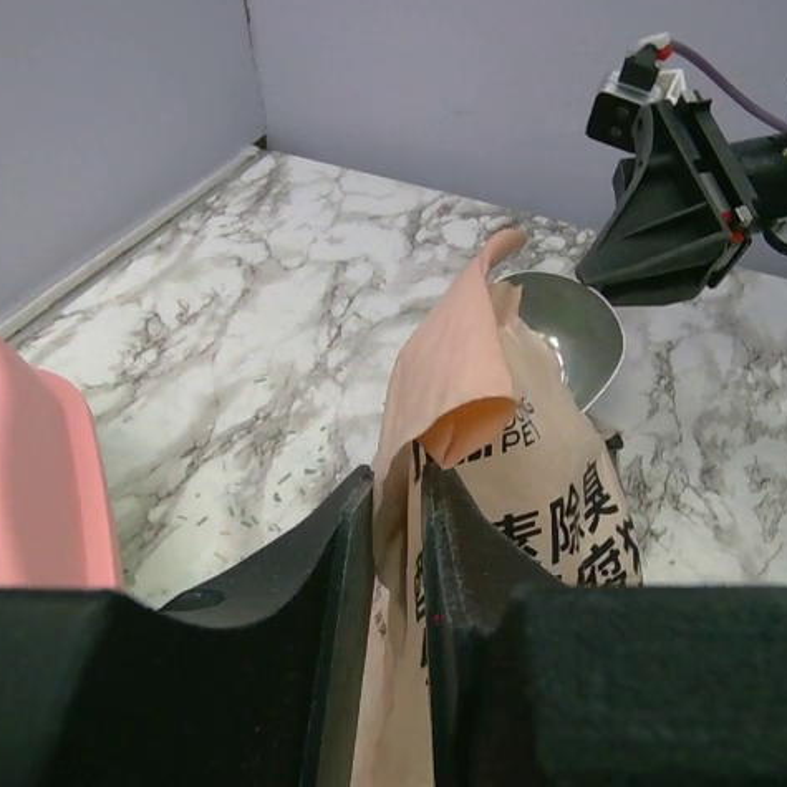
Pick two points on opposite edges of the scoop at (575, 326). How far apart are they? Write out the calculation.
True size ~ 6.9 cm
Edges: (540, 272), (610, 380)
Apparent size = sqrt((610 - 540)**2 + (380 - 272)**2) = 129 px
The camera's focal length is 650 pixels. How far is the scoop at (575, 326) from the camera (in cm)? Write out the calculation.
Distance = focal length * true size / apparent size = 650 * 6.9 / 129 = 34.8 cm
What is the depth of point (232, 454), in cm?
46.0
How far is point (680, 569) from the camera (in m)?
0.41
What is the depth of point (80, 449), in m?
0.35
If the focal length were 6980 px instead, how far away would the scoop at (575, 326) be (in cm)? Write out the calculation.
Distance = focal length * true size / apparent size = 6980 * 6.9 / 129 = 373.3 cm
